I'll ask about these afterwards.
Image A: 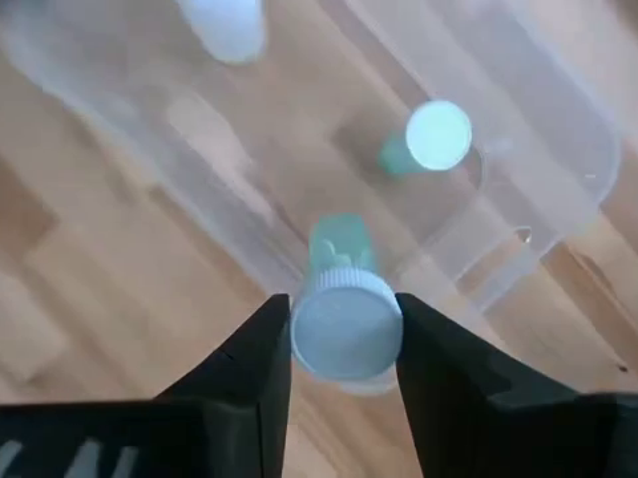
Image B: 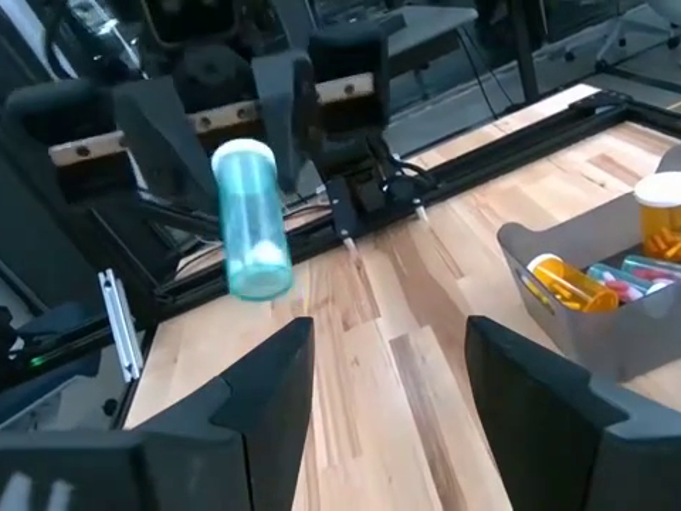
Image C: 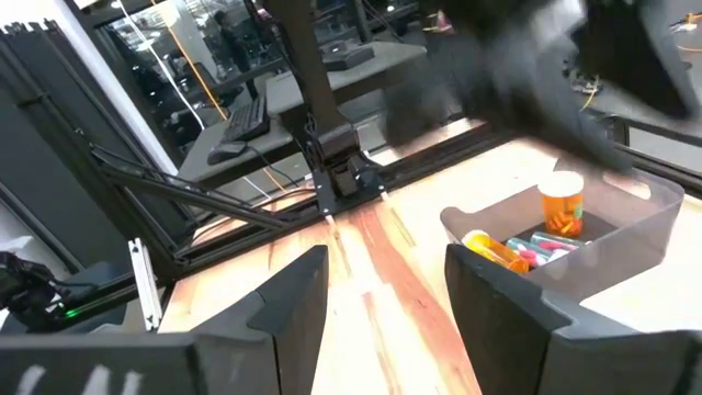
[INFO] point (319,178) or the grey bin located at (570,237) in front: the grey bin located at (570,237)
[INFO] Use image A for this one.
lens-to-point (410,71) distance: 23.4 centimeters
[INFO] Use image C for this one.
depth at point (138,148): 302.2 centimeters
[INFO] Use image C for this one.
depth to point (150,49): 321.6 centimeters
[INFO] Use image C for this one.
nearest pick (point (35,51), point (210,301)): point (210,301)
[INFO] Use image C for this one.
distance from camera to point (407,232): 54.5 centimeters
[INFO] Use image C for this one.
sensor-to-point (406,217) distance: 57.7 centimeters
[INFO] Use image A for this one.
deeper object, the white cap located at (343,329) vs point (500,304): point (500,304)
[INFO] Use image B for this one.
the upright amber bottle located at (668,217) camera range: 37.0 centimeters
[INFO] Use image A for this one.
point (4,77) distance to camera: 22.6 centimeters
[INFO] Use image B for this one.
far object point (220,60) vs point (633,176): point (633,176)
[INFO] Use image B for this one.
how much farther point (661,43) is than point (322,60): 263.4 centimeters
